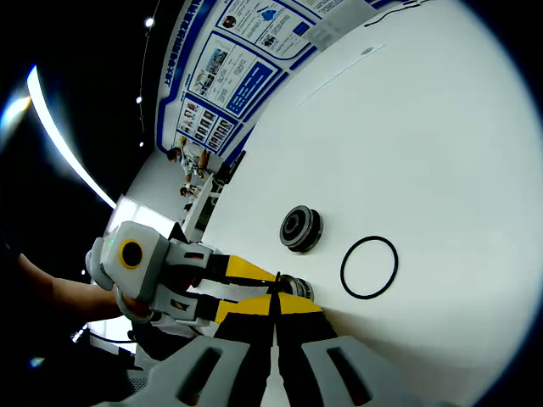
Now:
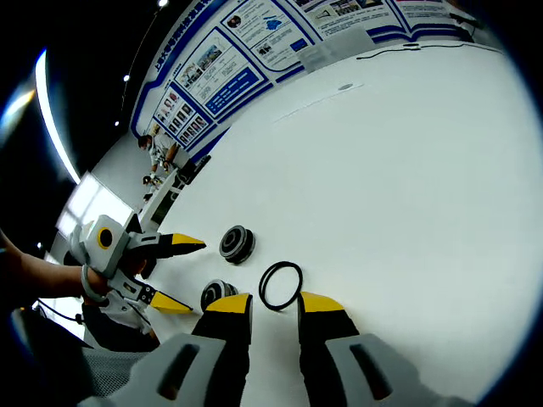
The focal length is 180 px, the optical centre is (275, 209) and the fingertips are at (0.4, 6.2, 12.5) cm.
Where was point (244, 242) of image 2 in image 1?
[311, 223]
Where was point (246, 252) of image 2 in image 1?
[314, 235]
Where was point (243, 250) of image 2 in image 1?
[311, 234]
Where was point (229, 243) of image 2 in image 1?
[292, 229]
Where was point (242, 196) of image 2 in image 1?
[293, 176]
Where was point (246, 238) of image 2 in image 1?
[313, 219]
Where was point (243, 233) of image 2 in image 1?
[308, 214]
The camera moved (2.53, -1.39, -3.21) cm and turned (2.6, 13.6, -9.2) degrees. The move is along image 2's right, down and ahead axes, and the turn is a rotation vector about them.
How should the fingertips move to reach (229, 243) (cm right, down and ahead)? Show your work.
In image 1: (292, 229)
Lens distortion: too large to triangulate
Depth: about 19.1 cm
Right of the camera: about -5.0 cm
Down from the camera: about 3.8 cm
Offset = (right, down, depth) - fingertips = (-5.0, 3.8, 19.1) - (0.4, 6.2, 12.5) = (-5.4, -2.4, 6.6) cm
Would the fingertips close on that exact spot? no
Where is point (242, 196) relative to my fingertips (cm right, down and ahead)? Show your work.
In image 1: (293, 176)
Lens distortion: too large to triangulate
Depth: about 29.2 cm
Right of the camera = (x - centre x) * depth / focal length = (242 - 275) * 29.2 / 180 = -5.4 cm
Down from the camera = (y - centre y) * depth / focal length = (196 - 209) * 29.2 / 180 = -2.1 cm
Offset = (right, down, depth) - fingertips = (-5.4, -2.1, 29.2) - (0.4, 6.2, 12.5) = (-5.8, -8.3, 16.7) cm
Would the fingertips close on that exact spot? no
